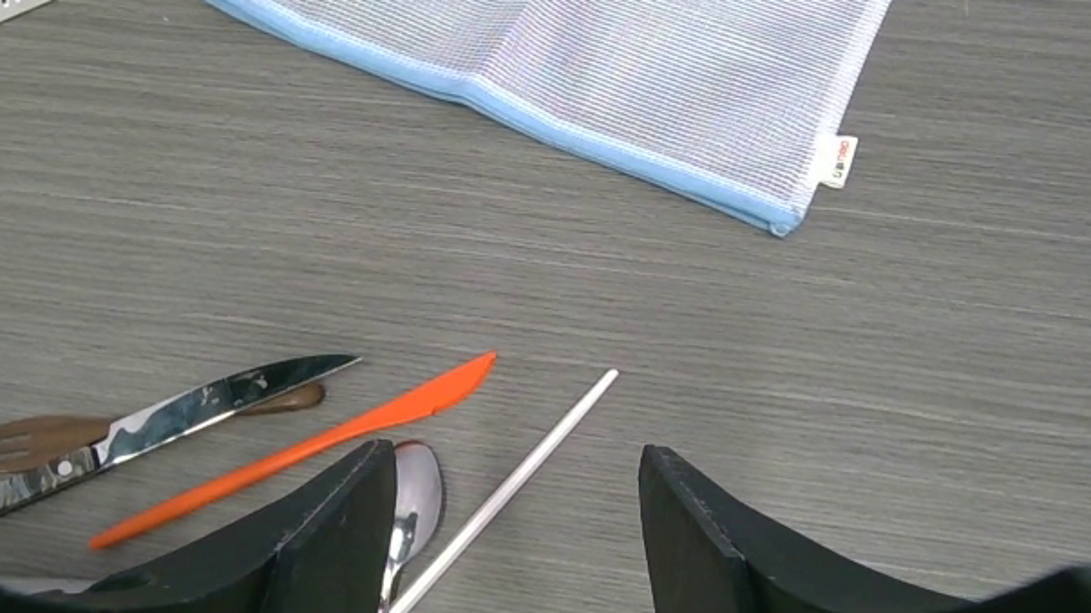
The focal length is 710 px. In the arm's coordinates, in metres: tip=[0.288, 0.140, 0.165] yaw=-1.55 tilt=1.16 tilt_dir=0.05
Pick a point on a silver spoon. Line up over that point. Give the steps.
Silver spoon: at (418, 469)
Where the gripper would land: (548, 525)
Offset right in the image: about -0.055 m
Offset up in the image: about 0.023 m
Image right, in the arm's axes = (cos(yaw), sin(yaw)) = (cos(-1.55), sin(-1.55)) = (0.021, -1.000)
Image up, in the arm's axes = (-sin(yaw), cos(yaw)) = (1.000, 0.021)
Move = offset right * image right + offset up * image up = -0.055 * (0.021, -1.000) + 0.023 * (1.000, 0.021) = (0.022, 0.055) m
Target = tip + move = (0.288, 0.140) + (0.022, 0.055) = (0.310, 0.195) m
Length of the move = sqrt(0.022^2 + 0.055^2) = 0.059 m
Lined up already (within 0.02 m)? 0.059 >= 0.02, so no
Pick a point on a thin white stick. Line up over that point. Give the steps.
Thin white stick: at (547, 447)
Where the gripper would land: (548, 525)
Offset right in the image: about 0.000 m
Offset up in the image: about 0.032 m
Image right, in the arm's axes = (cos(yaw), sin(yaw)) = (cos(-1.55), sin(-1.55)) = (0.021, -1.000)
Image up, in the arm's axes = (-sin(yaw), cos(yaw)) = (1.000, 0.021)
Move = offset right * image right + offset up * image up = 0.000 * (0.021, -1.000) + 0.032 * (1.000, 0.021) = (0.032, 0.001) m
Target = tip + move = (0.288, 0.140) + (0.032, 0.001) = (0.320, 0.141) m
Length of the move = sqrt(0.032^2 + 0.001^2) = 0.032 m
Lined up already (within 0.02 m)? 0.032 >= 0.02, so no
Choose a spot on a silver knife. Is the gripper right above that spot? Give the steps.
Silver knife: at (201, 407)
Where the gripper would land: (548, 525)
Offset right in the image: about -0.147 m
Offset up in the image: about 0.048 m
Image right, in the arm's axes = (cos(yaw), sin(yaw)) = (cos(-1.55), sin(-1.55)) = (0.021, -1.000)
Image up, in the arm's axes = (-sin(yaw), cos(yaw)) = (1.000, 0.021)
Move = offset right * image right + offset up * image up = -0.147 * (0.021, -1.000) + 0.048 * (1.000, 0.021) = (0.045, 0.148) m
Target = tip + move = (0.288, 0.140) + (0.045, 0.148) = (0.333, 0.288) m
Length of the move = sqrt(0.045^2 + 0.148^2) = 0.155 m
Lined up (within 0.02 m)? 0.155 >= 0.02, so no
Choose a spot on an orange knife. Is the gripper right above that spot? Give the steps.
Orange knife: at (462, 380)
Where the gripper would land: (548, 525)
Offset right in the image: about -0.037 m
Offset up in the image: about 0.062 m
Image right, in the arm's axes = (cos(yaw), sin(yaw)) = (cos(-1.55), sin(-1.55)) = (0.021, -1.000)
Image up, in the arm's axes = (-sin(yaw), cos(yaw)) = (1.000, 0.021)
Move = offset right * image right + offset up * image up = -0.037 * (0.021, -1.000) + 0.062 * (1.000, 0.021) = (0.061, 0.038) m
Target = tip + move = (0.288, 0.140) + (0.061, 0.038) = (0.349, 0.178) m
Length of the move = sqrt(0.061^2 + 0.038^2) = 0.072 m
Lined up (within 0.02 m)? 0.072 >= 0.02, so no
